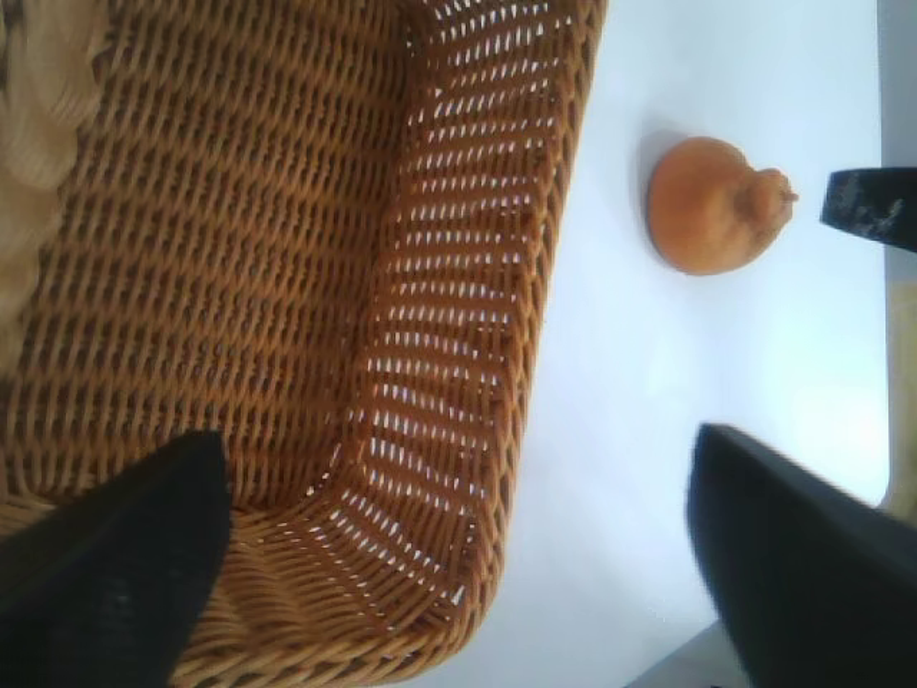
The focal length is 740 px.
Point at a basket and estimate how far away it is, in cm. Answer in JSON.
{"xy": [297, 257], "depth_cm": 30.1}
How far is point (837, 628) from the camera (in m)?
0.082
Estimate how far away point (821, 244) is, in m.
0.578
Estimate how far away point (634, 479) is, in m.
0.462
